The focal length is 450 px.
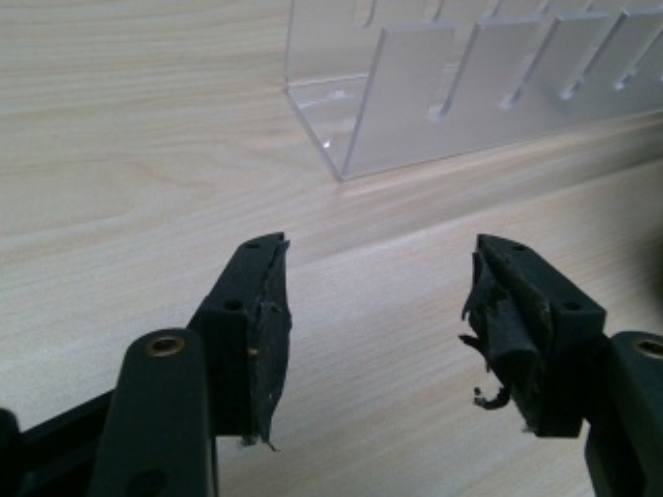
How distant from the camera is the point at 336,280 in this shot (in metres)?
0.166

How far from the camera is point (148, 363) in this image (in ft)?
0.218

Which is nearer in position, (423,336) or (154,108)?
(423,336)

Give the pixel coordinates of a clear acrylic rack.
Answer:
(485, 94)

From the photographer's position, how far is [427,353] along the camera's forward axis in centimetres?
15.6

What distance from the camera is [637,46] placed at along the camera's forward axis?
19.8 cm

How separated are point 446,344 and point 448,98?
9.5 cm

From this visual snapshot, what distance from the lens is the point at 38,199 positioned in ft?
0.538

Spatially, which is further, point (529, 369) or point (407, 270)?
point (407, 270)

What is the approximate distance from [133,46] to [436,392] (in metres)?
0.212

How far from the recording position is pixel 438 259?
0.592 feet

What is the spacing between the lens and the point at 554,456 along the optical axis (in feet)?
0.467

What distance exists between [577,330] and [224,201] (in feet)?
0.453

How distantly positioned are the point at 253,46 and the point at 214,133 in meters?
0.072

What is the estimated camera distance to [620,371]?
0.207 feet

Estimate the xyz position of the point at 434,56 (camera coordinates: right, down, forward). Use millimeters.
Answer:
(35, -66, 153)

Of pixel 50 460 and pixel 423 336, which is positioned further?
pixel 423 336

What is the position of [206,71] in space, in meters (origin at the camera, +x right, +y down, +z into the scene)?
(-0.062, -0.087, 0.223)
